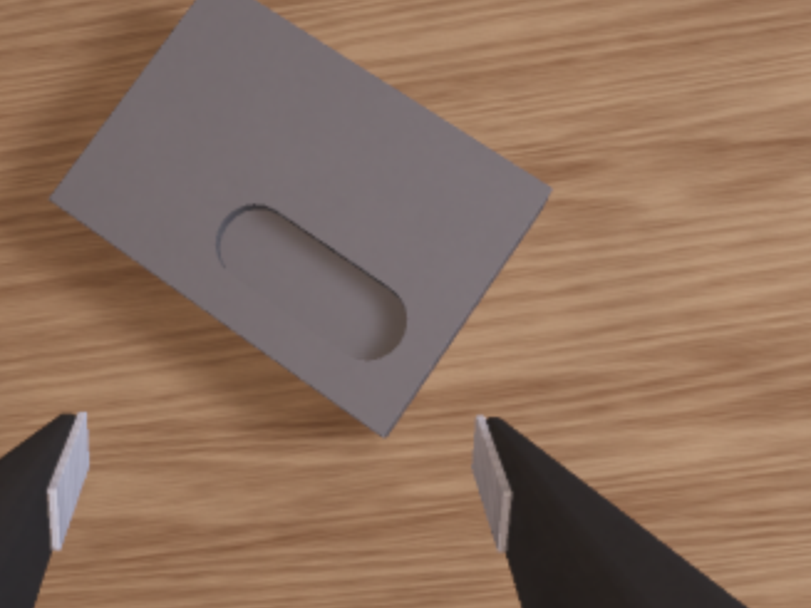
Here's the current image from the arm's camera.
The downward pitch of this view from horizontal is 83 deg.
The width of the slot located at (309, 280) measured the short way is 2.7 centimetres.
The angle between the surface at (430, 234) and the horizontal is 0 deg.
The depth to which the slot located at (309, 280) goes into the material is 0.8 centimetres.
